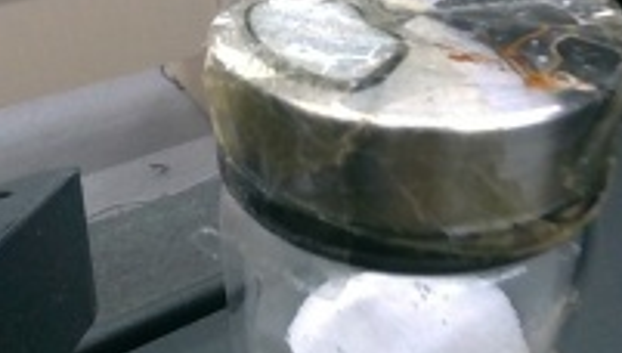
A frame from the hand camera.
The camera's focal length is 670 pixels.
Check: the spot at [103, 91] nearer than 10 feet to camera? Yes.
the depth at the spot at [106, 202]? A rough figure will do. Spell it out. Six feet.
How far is the spot at [143, 125] from where the picture was taken? A rough figure will do. Spell it out. Seven feet.
please estimate depth for the spot at [150, 1]
A rough figure will do. Spell it out. Five feet.
The spot at [69, 122] and the spot at [119, 57]: which is further from the camera? The spot at [69, 122].
If I'm looking through this camera, how far away is the spot at [4, 168]? A rough figure will do. Spell it out. Six feet.
Between the spot at [103, 91] and the spot at [106, 202], what's the distance? A rough figure will do. Spell it out. Two feet.
Measure the straight-line distance from the spot at [4, 168] to the spot at [150, 1]. A rough figure will do. Spell it out. Two feet.
